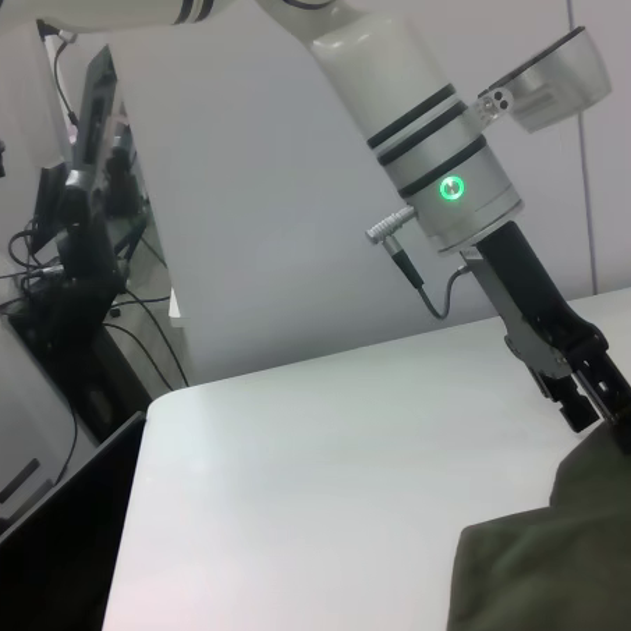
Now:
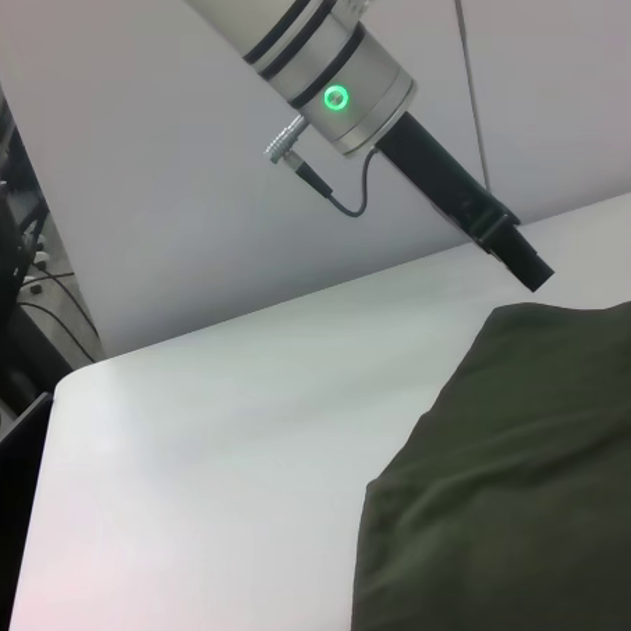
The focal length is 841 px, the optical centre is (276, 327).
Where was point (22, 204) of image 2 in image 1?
[117, 229]
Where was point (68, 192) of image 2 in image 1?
[178, 221]
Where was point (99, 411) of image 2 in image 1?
[191, 433]
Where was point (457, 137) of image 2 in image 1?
[562, 194]
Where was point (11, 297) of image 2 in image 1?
[100, 318]
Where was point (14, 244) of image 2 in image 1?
[109, 267]
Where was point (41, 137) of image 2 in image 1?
[158, 167]
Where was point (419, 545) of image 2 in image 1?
[514, 594]
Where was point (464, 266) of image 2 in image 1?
hidden
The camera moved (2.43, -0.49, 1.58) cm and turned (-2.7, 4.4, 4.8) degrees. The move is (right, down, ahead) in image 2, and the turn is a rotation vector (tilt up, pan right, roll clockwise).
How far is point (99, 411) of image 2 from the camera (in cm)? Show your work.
Match in image 1: (191, 433)
Lens distortion: small
Corrected for the turn = (191, 433) rotated by (2.7, -4.4, -4.8) degrees = (133, 403)
Parallax in x = 133 − 99 = 34 px
Pixels from centre = 133 − 276 = -143 px
Depth = (focal length × move right − pixels from centre × move ahead) / parallax = (841 × 2.43 − (-143) × 1.58) / 34 = (2043.63 − (-225.94)) / 34 = 2269.57 / 34 = 66.8 cm
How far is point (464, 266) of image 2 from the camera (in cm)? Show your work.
Match in image 1: hidden, so can't triangulate
Depth by eye ≈ 74.1 cm
